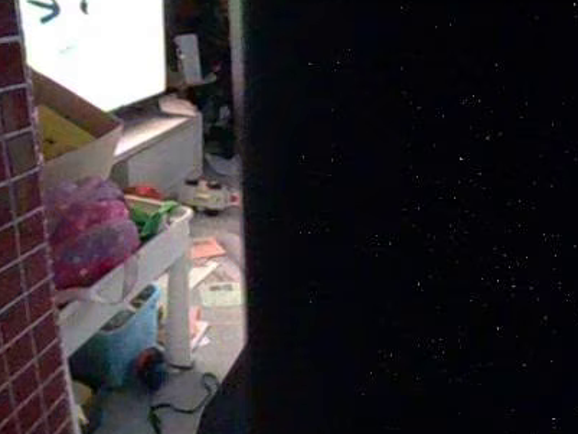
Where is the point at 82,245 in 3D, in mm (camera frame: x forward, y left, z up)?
(920, 322, -45)

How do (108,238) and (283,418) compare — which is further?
(108,238)

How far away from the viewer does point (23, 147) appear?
0.680 meters

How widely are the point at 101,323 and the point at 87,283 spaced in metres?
0.074

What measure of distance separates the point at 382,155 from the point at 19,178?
703 millimetres

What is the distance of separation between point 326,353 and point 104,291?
3.100 feet

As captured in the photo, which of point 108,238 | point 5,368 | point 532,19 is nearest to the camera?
point 532,19

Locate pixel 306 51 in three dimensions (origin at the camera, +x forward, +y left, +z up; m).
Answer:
(0.051, -0.001, 0.014)

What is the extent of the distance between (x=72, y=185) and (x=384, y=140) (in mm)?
982

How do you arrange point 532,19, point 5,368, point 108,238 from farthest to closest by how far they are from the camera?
point 108,238 > point 5,368 > point 532,19

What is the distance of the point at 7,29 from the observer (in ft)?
2.085

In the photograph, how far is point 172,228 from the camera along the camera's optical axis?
1145 mm

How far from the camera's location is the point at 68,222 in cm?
90.9

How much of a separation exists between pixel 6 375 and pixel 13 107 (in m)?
0.318

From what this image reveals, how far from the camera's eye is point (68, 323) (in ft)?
2.852

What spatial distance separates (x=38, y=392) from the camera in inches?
30.45

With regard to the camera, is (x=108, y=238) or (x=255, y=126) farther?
(x=108, y=238)

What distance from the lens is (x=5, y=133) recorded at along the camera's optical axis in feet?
2.135

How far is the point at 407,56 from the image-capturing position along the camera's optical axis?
51 mm

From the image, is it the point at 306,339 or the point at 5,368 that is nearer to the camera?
the point at 306,339

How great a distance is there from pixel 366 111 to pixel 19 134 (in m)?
0.697

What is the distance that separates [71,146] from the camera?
3.758 feet

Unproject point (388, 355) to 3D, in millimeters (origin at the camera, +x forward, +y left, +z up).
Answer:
(53, -9, -13)
